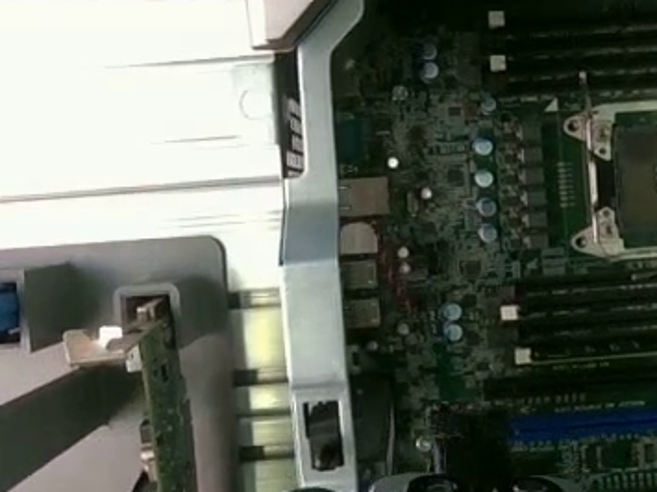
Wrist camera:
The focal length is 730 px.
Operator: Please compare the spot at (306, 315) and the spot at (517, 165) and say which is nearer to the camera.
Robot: Looks like the spot at (306, 315).
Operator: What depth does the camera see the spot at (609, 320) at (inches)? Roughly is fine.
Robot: It's 13 inches away.
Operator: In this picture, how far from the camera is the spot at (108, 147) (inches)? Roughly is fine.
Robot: Close to 15 inches.
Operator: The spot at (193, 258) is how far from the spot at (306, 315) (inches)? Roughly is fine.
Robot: That's roughly 7 inches.
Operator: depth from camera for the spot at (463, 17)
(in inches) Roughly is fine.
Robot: Close to 13 inches.
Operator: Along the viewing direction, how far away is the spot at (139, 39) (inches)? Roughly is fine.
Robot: Approximately 15 inches.
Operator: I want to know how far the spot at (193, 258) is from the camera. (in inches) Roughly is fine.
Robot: Approximately 15 inches.
